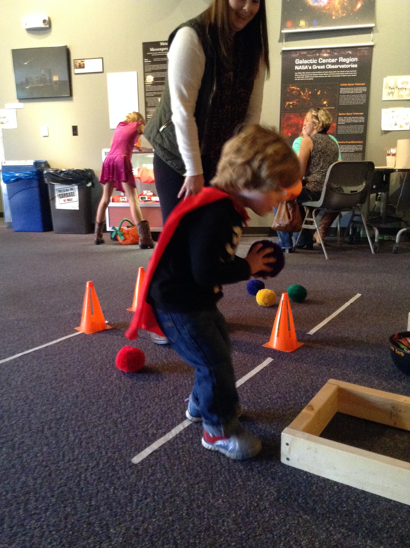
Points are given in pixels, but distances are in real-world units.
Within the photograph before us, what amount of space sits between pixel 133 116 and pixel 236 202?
350 cm

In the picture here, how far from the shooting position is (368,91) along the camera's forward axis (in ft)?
14.9

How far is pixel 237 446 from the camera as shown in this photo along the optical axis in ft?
3.47

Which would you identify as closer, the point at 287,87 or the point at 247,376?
the point at 247,376

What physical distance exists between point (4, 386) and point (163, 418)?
597mm

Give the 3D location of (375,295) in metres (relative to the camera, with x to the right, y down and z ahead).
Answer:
(1.00, 0.13, 2.47)

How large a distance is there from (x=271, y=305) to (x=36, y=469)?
59.8 inches

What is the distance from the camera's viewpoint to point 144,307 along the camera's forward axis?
1.09m

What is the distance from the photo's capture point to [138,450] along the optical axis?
110cm

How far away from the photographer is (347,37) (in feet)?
14.7

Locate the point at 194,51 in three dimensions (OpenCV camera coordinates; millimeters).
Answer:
(-32, -686, 1293)

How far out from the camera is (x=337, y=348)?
5.67 feet

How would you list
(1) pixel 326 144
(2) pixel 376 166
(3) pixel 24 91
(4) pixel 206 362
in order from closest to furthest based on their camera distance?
(4) pixel 206 362, (1) pixel 326 144, (2) pixel 376 166, (3) pixel 24 91

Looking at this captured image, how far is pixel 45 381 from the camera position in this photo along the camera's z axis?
4.81 ft

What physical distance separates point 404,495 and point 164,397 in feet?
2.40

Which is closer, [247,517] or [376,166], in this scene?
[247,517]

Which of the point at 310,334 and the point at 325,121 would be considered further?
the point at 325,121

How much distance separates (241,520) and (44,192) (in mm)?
5366

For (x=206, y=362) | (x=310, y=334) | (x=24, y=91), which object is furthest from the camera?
(x=24, y=91)

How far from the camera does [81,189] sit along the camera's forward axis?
203 inches

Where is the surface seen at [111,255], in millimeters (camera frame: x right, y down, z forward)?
(-868, -175, 3885)

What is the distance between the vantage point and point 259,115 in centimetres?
154

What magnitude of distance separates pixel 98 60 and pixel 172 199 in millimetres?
4551
